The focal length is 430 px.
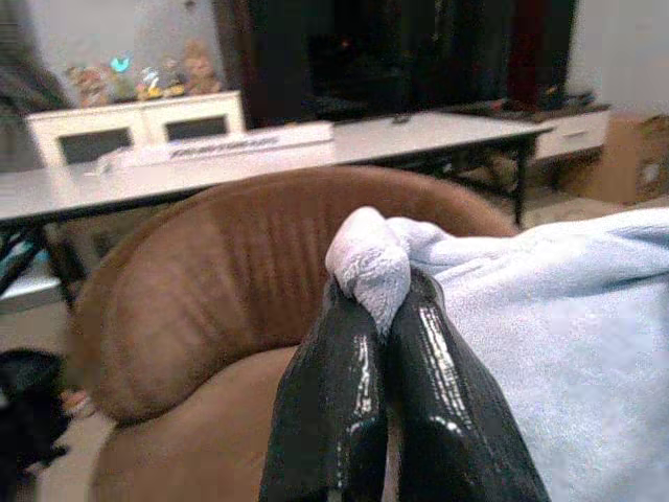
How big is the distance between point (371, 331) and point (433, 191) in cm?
84.8

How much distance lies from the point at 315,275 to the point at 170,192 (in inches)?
15.22

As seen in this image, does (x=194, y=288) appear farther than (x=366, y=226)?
Yes

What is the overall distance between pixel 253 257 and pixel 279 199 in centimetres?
13.9

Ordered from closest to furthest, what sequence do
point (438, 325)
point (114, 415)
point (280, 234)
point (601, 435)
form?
point (438, 325) → point (601, 435) → point (114, 415) → point (280, 234)

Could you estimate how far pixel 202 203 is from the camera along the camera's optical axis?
92.3cm

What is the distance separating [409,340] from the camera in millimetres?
69

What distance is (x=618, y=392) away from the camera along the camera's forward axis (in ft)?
0.348

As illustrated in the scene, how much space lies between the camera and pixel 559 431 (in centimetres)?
9.8

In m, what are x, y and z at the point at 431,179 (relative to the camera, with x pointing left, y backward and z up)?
(-0.199, -0.923, 0.157)

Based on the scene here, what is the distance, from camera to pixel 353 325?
7.0 cm

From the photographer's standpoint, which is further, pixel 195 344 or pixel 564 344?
pixel 195 344

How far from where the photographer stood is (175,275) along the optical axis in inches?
32.74

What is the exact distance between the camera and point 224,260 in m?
0.894

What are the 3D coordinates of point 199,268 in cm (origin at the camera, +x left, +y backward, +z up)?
(28.1, -86.6, -3.2)

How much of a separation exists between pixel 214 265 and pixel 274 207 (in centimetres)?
17.5

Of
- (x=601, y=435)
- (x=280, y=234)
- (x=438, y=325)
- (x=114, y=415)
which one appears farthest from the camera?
(x=280, y=234)

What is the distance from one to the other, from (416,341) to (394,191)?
85.6 cm

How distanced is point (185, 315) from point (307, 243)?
0.284m

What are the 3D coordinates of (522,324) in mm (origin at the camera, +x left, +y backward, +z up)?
(-48, -111, -19)

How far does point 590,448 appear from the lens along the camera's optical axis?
0.098 meters

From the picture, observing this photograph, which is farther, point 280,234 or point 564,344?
point 280,234

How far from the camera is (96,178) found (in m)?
1.203
